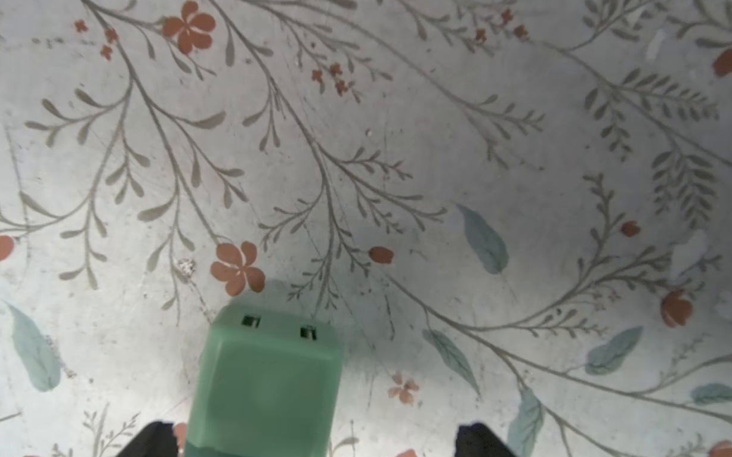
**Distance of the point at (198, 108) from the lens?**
Its depth is about 12.4cm.

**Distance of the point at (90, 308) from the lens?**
Its depth is about 12.6cm.

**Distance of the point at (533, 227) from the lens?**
Its depth is about 14.5cm.

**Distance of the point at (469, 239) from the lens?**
Its depth is about 14.2cm.

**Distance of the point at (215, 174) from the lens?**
Its depth is about 12.7cm.

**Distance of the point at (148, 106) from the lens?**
Its depth is about 12.1cm.

